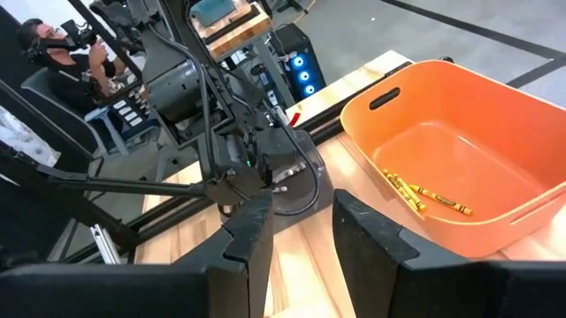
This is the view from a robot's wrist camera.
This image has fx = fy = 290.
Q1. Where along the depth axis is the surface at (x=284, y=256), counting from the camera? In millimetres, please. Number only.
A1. 470

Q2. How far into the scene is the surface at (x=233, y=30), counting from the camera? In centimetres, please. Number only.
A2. 147.4

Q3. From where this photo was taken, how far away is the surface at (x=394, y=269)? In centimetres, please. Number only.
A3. 6.2

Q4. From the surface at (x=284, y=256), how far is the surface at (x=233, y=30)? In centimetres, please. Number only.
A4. 131.9

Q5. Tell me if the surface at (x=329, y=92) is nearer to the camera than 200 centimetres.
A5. Yes.

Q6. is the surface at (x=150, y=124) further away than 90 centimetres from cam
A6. Yes.

